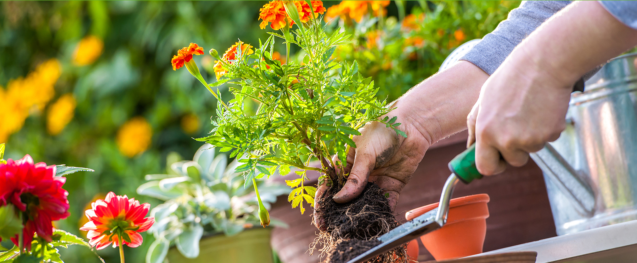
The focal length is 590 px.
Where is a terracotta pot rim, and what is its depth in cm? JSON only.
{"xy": [451, 204], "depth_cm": 70.1}
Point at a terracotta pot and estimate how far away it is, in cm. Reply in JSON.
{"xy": [457, 228], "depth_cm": 70.9}
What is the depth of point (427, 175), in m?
0.907
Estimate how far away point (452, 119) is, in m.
0.770
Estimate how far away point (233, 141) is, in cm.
61.3
